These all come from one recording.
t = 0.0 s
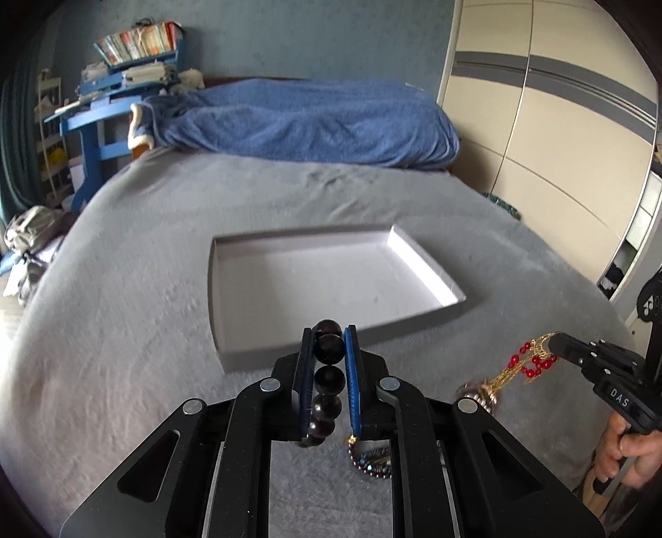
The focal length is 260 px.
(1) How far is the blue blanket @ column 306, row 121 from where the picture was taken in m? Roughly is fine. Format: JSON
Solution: {"result_m": 0.85}
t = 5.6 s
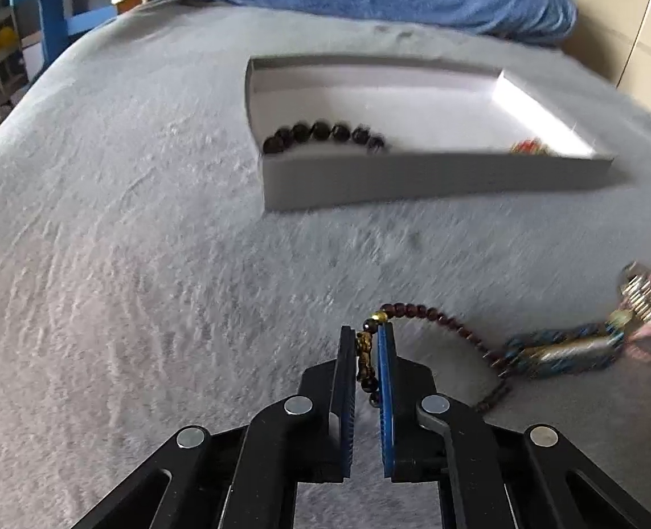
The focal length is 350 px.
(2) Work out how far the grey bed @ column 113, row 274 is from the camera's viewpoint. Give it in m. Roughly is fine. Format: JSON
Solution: {"result_m": 0.16}
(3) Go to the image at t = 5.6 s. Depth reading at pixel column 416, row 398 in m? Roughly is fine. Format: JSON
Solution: {"result_m": 0.08}
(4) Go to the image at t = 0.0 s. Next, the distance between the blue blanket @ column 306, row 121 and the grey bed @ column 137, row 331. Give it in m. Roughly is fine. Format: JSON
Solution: {"result_m": 0.91}
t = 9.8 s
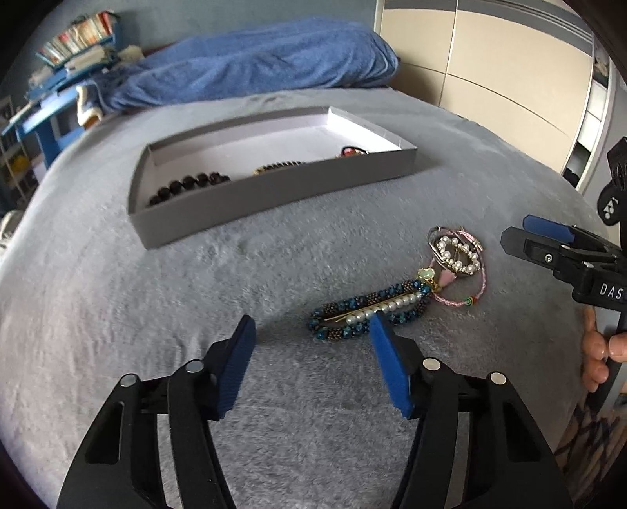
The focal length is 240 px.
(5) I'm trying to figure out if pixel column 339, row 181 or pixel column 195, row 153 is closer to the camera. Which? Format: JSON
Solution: {"result": "pixel column 339, row 181"}
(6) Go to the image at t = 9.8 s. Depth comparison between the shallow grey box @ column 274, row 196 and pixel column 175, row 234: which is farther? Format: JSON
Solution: {"result": "shallow grey box @ column 274, row 196"}
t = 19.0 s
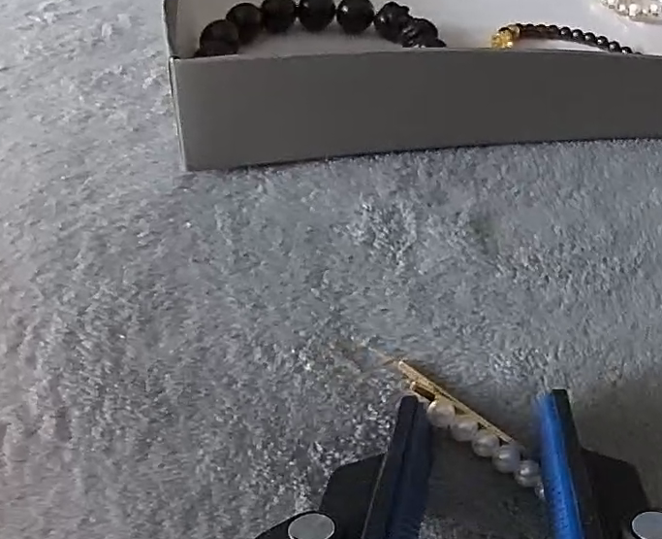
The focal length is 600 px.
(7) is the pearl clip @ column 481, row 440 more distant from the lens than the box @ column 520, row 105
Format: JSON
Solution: {"result": false}
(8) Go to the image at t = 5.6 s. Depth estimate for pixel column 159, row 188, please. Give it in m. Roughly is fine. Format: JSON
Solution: {"result_m": 0.20}
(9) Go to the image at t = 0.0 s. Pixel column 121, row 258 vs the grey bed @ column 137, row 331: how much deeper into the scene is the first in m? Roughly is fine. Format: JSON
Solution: {"result_m": 0.08}
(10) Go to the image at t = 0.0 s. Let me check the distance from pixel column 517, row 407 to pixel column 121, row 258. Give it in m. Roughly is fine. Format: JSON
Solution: {"result_m": 0.58}
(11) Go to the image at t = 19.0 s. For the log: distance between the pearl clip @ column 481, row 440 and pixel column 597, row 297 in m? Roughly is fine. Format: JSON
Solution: {"result_m": 0.05}
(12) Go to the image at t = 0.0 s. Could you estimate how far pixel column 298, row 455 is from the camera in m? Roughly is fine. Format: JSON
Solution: {"result_m": 0.16}
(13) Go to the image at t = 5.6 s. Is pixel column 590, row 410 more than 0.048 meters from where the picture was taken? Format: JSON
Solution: {"result": true}
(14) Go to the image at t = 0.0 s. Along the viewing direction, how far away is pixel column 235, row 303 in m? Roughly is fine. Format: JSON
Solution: {"result_m": 0.28}
